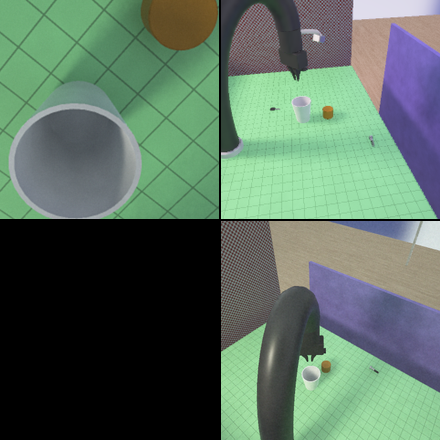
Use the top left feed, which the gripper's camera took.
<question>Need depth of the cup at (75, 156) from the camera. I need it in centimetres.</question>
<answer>about 28.3 cm</answer>
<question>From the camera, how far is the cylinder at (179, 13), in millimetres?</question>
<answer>about 238 mm</answer>
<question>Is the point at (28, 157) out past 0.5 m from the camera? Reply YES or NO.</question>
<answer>NO</answer>
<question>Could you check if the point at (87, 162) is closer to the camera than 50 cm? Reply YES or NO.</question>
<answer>YES</answer>
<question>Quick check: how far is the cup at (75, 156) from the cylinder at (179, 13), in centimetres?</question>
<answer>about 12.0 cm</answer>
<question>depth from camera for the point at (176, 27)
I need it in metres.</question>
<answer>about 0.240 m</answer>
